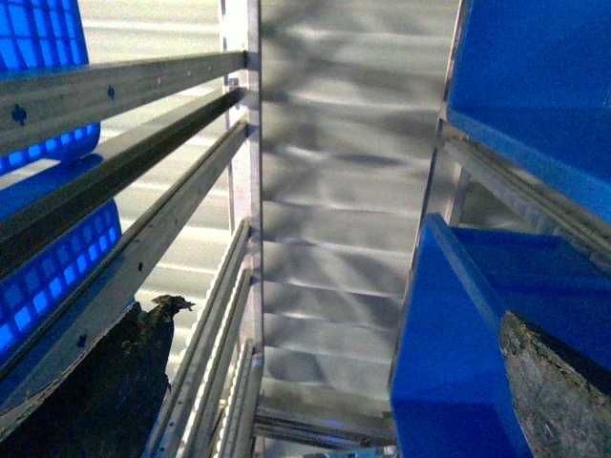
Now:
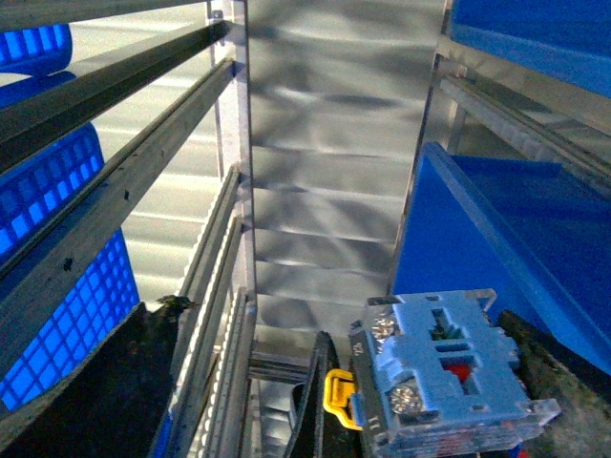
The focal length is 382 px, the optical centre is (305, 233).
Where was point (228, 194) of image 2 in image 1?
[238, 248]
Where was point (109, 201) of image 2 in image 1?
[124, 274]
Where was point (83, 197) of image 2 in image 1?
[100, 271]
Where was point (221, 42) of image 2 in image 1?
[236, 106]
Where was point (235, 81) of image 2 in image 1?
[248, 142]
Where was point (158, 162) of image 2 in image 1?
[171, 230]
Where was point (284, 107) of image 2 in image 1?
[294, 164]
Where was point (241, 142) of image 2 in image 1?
[252, 198]
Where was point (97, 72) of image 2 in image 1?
[124, 150]
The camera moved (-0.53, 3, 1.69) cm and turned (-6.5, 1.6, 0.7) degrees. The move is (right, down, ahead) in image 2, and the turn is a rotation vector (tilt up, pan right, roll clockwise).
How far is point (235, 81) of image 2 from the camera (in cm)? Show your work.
Same point in image 1: (248, 142)
Lens distortion: small
Without the rotation = (248, 142) rotated by (6.5, -1.6, -0.7) degrees = (233, 95)
Parallax in y = 95 − 81 = 14 px
Pixels from centre = 95 − 233 = -138 px
Depth = (focal length × move down − pixels from centre × move ahead) ÷ parallax = (382 × 3 − (-138) × 1.69) ÷ 14 = (1146 − (-233.22)) ÷ 14 = 1379.22 ÷ 14 = 98.5 cm
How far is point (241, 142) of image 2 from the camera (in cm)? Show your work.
Same point in image 1: (252, 198)
Lens distortion: small
Without the rotation = (252, 198) rotated by (6.5, -1.6, -0.7) degrees = (239, 154)
Parallax in y = 154 − 142 = 12 px
Pixels from centre = 154 − 233 = -79 px
Depth = (focal length × move down − pixels from centre × move ahead) ÷ parallax = (382 × 3 − (-79) × 1.69) ÷ 12 = (1146 − (-133.51)) ÷ 12 = 1279.51 ÷ 12 = 106.6 cm
